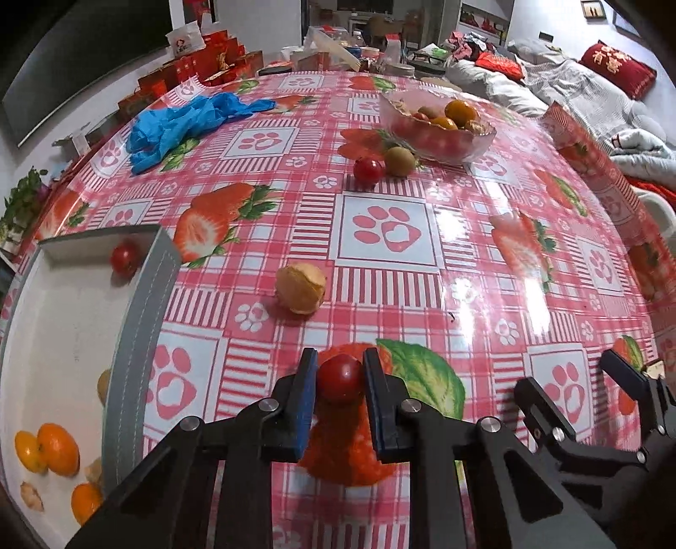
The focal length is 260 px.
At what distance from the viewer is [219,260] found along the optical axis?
16.1 centimetres

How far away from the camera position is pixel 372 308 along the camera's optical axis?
147 millimetres

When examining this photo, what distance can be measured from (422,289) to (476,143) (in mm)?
154

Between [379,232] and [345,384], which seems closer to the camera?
[345,384]

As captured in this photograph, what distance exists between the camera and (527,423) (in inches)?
3.79

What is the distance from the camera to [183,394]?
117 mm

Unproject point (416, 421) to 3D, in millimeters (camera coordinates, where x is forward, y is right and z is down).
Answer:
(70, 23, 40)

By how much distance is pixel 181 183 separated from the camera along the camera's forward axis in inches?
8.06

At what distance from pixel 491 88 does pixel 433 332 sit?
1796mm

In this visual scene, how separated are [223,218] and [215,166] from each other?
84 millimetres

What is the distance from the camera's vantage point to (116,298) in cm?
13.8

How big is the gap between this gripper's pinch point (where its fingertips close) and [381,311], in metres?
0.036

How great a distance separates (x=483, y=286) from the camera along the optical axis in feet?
0.514

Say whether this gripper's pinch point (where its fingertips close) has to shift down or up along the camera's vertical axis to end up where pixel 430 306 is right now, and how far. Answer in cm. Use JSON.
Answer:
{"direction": "up", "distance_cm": 2.5}

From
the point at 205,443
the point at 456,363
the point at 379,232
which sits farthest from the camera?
the point at 379,232

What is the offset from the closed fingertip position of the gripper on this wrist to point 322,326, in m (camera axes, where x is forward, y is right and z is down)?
(0.010, -0.010, -0.014)

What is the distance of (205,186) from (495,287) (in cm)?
25.1

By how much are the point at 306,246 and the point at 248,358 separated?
3.15 inches

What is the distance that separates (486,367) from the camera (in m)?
0.130

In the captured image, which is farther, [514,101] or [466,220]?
[514,101]

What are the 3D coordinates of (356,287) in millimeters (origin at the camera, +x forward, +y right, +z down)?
(153, 9, -1)

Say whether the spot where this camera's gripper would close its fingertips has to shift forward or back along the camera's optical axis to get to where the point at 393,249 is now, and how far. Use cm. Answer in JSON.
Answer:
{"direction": "forward", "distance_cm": 3.8}

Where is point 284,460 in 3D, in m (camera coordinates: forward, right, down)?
(0.065, -0.017, 0.052)

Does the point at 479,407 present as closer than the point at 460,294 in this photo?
Yes

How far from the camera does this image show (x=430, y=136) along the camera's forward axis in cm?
18.7

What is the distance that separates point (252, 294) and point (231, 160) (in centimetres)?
16.0

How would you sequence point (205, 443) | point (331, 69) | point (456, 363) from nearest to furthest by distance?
point (205, 443)
point (456, 363)
point (331, 69)
